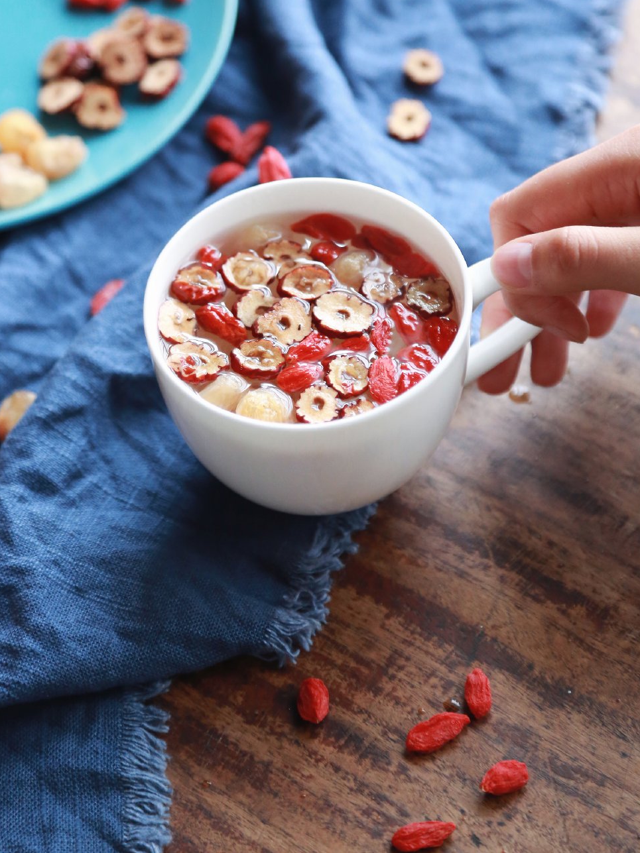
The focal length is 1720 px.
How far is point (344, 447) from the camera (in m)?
0.506
